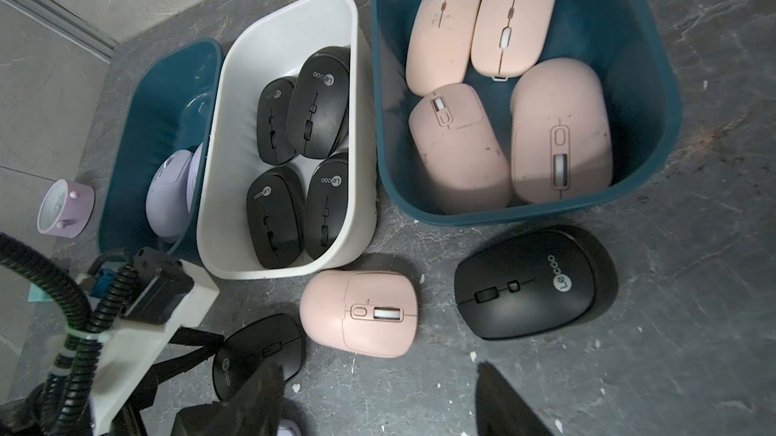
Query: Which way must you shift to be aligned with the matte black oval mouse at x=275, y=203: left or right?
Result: I'm going with left.
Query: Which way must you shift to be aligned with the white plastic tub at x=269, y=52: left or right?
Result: I'm going with left.
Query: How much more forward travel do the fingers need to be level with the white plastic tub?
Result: It's 31.0 cm.
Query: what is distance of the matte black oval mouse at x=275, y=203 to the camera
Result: It's roughly 29.5 cm from the lens.
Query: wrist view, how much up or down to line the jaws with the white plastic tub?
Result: 6.9 cm up.
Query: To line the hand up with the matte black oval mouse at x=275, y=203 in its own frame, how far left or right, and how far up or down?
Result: You'd move 10.2 cm left and 4.7 cm down.
